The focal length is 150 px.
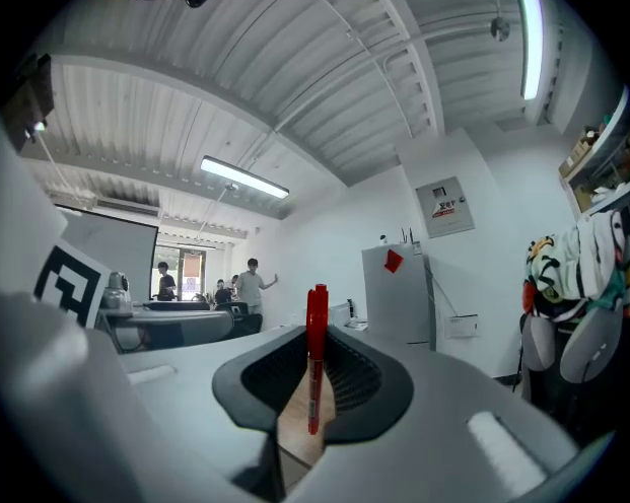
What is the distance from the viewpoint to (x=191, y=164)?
1.629 metres

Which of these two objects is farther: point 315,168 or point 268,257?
point 268,257

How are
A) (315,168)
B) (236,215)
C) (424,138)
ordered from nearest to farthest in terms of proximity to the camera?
(424,138) < (315,168) < (236,215)

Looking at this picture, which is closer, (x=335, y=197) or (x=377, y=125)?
(x=377, y=125)

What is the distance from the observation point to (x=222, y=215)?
10.489 ft

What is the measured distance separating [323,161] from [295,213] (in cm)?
132.3

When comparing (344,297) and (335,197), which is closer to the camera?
(344,297)

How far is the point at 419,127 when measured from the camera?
1273 millimetres

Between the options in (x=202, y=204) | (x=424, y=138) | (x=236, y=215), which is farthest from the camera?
(x=236, y=215)

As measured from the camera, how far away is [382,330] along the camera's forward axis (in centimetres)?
111.2

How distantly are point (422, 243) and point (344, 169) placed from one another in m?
1.511

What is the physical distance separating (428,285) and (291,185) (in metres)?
2.353

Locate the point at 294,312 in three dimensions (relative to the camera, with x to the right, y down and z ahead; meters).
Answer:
(-0.369, 1.114, 2.654)

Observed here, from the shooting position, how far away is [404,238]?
1478 mm

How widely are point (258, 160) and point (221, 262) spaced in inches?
173.24

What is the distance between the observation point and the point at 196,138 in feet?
4.175

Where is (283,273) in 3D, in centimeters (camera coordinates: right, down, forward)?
(-62.6, 43.4, 299.4)

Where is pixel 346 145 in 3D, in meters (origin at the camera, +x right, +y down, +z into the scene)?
(0.387, -1.320, 1.667)

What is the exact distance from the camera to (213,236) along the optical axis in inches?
176.50

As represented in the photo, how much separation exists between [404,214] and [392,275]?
0.887m

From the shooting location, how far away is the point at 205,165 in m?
1.268

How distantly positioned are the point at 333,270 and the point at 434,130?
2219 mm

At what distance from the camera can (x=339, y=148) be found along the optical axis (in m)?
1.721
